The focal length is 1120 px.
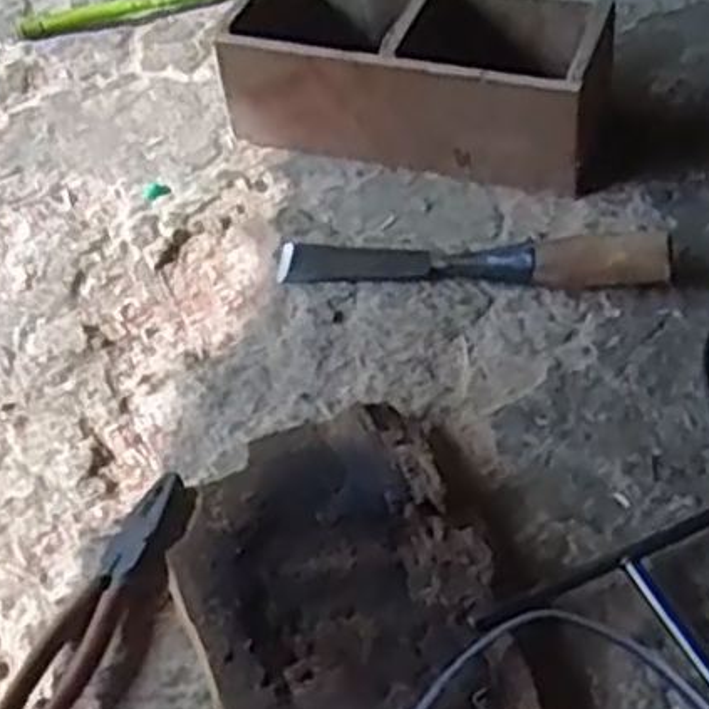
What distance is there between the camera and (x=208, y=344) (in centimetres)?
82.1

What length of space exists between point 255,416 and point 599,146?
33.7 centimetres

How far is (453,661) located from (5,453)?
35.2 centimetres

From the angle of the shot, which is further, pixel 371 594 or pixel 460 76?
pixel 460 76

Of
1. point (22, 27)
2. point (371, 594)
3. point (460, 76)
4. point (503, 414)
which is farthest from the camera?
point (22, 27)

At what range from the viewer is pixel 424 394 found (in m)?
0.755

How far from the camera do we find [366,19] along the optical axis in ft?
3.107

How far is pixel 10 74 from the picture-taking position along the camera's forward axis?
107.9cm

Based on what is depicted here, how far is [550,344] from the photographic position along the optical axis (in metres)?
0.771

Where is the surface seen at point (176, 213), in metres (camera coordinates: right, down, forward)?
(-0.145, -0.115, 0.915)

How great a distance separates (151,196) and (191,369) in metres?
0.201

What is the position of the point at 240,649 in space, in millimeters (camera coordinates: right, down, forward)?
(-61, 159, 603)

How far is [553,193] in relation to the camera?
0.864 meters

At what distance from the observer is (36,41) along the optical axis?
1114 millimetres

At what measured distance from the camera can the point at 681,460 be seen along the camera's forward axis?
0.693 metres

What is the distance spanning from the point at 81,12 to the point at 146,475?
0.598 meters

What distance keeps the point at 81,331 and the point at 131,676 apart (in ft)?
0.981

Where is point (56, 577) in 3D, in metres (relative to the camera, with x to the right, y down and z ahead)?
(-0.185, 0.138, 0.697)

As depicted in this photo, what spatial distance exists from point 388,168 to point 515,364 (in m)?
0.230

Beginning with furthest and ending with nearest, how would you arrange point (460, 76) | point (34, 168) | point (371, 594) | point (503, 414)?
point (34, 168) → point (460, 76) → point (503, 414) → point (371, 594)

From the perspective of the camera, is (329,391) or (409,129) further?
(409,129)

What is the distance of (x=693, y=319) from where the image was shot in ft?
2.525

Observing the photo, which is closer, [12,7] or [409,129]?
[409,129]
